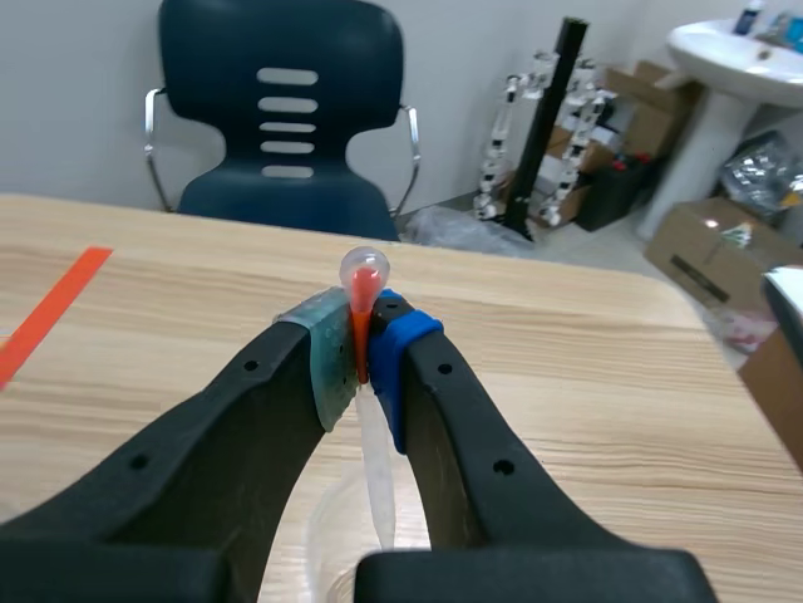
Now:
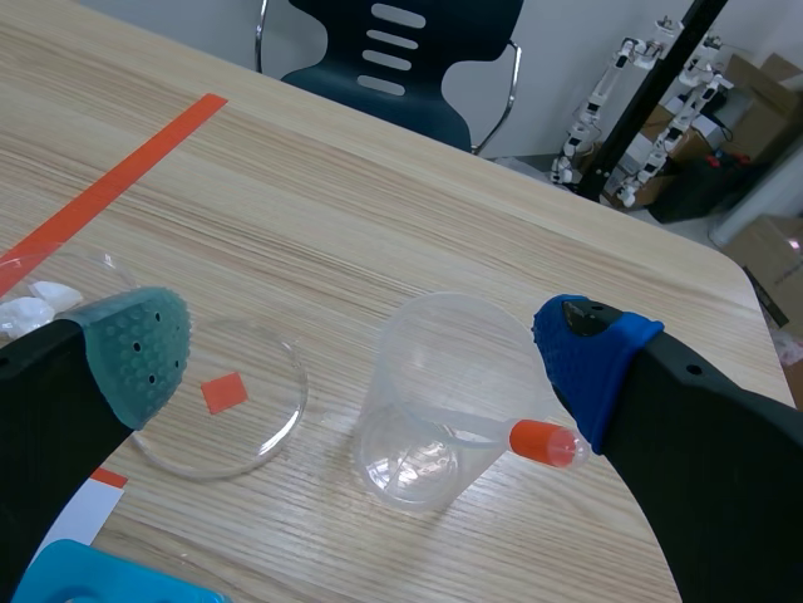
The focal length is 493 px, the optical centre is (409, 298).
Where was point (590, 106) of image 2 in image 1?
[494, 142]
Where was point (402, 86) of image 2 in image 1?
[309, 167]
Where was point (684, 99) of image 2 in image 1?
[577, 116]
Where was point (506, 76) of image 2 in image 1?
[405, 138]
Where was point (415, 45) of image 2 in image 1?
[313, 128]
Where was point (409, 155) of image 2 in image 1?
[320, 259]
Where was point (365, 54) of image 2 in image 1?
[264, 146]
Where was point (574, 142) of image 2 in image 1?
[488, 178]
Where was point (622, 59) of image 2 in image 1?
[511, 95]
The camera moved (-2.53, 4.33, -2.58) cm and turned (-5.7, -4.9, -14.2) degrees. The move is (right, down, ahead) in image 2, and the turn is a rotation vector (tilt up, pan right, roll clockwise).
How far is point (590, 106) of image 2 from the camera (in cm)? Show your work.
Match in image 1: (494, 142)
Lens distortion: small
Corrected for the turn = (494, 142) rotated by (5.7, 4.9, 14.2) degrees = (586, 115)
Shift in y = 115 - 106 = 9 px, too small to triangulate
Depth by eye: about 160.3 cm
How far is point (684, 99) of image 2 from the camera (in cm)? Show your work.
Match in image 1: (577, 116)
Lens distortion: small
Corrected for the turn = (577, 116) rotated by (5.7, 4.9, 14.2) degrees = (683, 107)
Shift in y = 107 - 99 = 8 px, too small to triangulate
Depth by eye: about 175.3 cm
